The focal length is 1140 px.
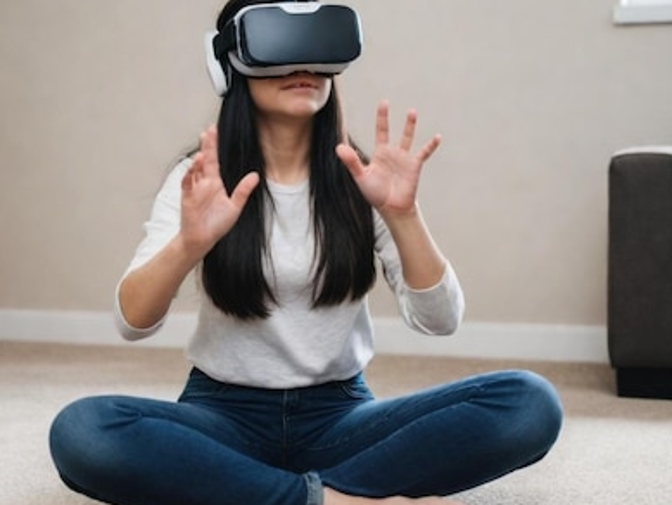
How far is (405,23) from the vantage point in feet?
10.6

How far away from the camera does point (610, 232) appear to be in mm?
2595

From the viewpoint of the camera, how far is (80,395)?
2.58 m

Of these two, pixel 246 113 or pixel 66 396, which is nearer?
pixel 246 113

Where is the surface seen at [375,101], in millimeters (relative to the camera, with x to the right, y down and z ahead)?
(113, -433, 3260)

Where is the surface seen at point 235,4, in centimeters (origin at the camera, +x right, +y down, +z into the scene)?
(-14, -34, 155)

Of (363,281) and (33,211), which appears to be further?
(33,211)

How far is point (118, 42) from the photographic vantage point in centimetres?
340

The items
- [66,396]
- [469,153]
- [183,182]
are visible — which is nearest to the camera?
[183,182]

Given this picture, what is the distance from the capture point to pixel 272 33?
145 cm

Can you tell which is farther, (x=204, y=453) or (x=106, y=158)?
(x=106, y=158)

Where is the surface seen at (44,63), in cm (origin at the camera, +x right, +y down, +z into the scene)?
(-89, -58, 344)

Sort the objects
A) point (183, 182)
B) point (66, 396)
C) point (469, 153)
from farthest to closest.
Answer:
point (469, 153) > point (66, 396) > point (183, 182)

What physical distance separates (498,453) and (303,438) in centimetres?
28

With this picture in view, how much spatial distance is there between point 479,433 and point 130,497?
0.45 m

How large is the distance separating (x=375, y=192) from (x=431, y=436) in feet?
1.07

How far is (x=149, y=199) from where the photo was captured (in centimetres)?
342

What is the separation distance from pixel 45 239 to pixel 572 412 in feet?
5.81

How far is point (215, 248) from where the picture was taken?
1557 mm

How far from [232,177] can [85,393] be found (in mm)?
1193

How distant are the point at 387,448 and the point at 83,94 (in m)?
2.22

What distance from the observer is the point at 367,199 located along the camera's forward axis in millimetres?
1486

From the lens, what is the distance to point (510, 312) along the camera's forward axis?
3.22 metres
